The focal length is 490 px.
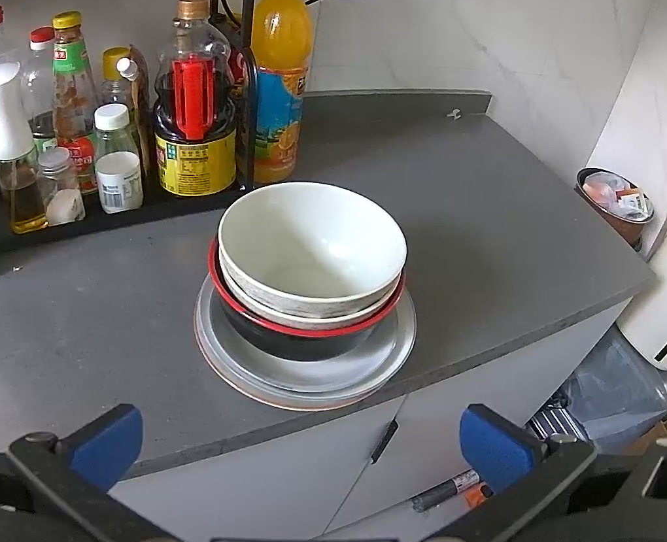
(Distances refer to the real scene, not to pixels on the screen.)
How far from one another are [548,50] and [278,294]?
38.18 inches

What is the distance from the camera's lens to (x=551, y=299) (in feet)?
1.96

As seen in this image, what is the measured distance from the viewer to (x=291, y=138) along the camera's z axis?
628mm

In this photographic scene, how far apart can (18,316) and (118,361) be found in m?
0.14

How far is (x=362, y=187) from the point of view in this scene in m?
0.70

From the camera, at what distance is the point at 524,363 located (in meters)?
0.64

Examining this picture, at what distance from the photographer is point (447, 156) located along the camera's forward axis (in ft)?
2.66

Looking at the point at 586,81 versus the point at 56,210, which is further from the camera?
the point at 586,81

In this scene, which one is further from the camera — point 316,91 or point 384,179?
point 316,91

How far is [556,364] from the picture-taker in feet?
2.48

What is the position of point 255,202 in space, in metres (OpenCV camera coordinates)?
(-0.070, -0.063, 0.435)

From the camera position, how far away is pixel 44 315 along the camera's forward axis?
44.7 centimetres

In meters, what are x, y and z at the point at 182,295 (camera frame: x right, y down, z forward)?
(-0.161, 0.025, 0.501)

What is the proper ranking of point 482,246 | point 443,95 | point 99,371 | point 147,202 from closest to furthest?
1. point 99,371
2. point 147,202
3. point 482,246
4. point 443,95

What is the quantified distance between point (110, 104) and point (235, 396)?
356 millimetres

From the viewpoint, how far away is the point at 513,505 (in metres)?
0.07

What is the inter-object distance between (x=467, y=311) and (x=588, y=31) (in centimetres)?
88.2

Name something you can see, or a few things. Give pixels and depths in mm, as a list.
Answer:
- grey plate (386, 360): 431 mm
- grey countertop (472, 222): 686 mm
